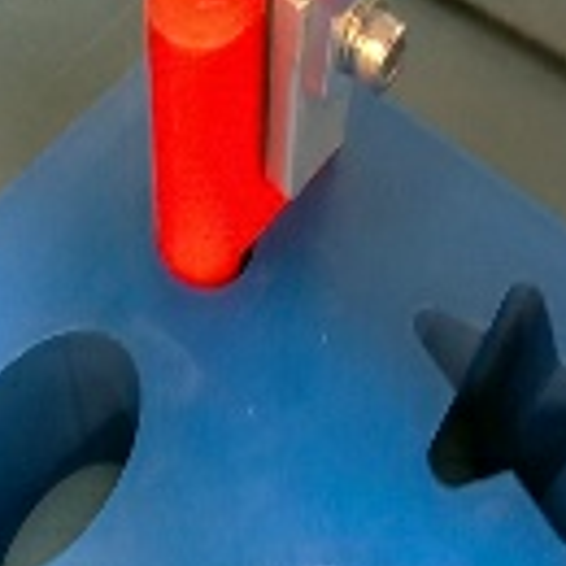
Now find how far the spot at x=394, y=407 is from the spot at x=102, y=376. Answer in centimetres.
About 6.4 cm
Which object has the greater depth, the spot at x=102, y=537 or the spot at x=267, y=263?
The spot at x=267, y=263
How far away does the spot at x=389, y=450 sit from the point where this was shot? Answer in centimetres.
About 13.8 cm
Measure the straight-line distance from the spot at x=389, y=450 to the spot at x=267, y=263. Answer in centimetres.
About 4.1 cm
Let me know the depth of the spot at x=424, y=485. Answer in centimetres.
About 13.6 cm
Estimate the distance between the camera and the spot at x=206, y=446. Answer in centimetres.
About 13.4 cm
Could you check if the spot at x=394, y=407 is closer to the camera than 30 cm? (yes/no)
Yes
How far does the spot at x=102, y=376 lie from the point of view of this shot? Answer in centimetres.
About 15.1 cm
